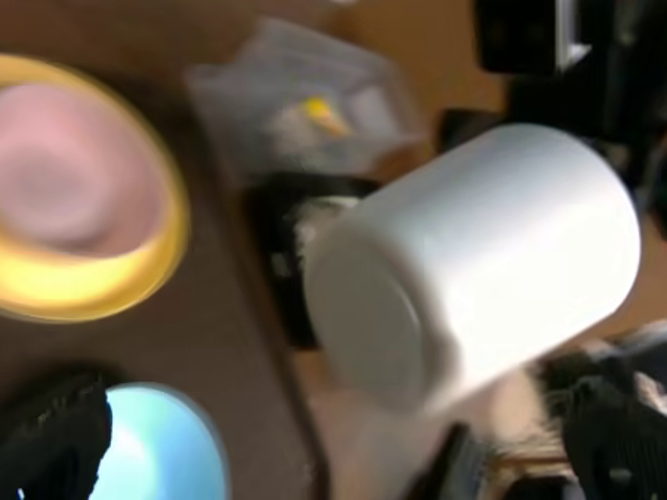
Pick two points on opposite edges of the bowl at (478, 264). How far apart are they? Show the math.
Physical span: about 10.7 cm
Edge pixels: (325, 349), (619, 182)
Span in pixels = sqrt((619 - 325)^2 + (349 - 182)^2) = 338 px
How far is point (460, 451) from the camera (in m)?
0.610
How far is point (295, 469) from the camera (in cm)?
40.6
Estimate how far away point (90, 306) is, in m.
0.311
